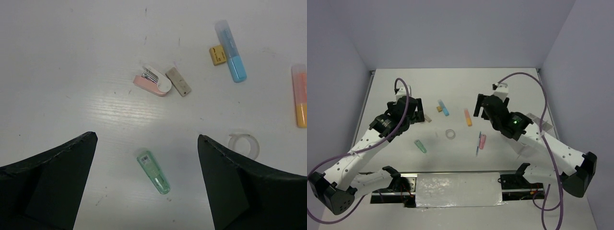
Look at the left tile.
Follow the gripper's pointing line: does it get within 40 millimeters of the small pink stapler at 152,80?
no

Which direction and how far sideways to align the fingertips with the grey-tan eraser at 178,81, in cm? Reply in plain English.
I need to move sideways to line up with the grey-tan eraser at 178,81, and the move is 5.0 centimeters right.

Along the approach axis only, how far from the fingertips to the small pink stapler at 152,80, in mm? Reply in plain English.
Counting only the direction the gripper points, the small pink stapler at 152,80 is ahead of the jaw tips by 177 millimeters.

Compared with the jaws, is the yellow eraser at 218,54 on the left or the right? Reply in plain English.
In this image, the yellow eraser at 218,54 sits on the gripper's right.

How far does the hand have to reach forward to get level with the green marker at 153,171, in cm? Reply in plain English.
Along the gripper's pointing direction, the green marker at 153,171 lies ahead of the fingertips by 5.5 centimeters.

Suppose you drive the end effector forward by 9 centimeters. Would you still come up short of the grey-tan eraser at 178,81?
yes

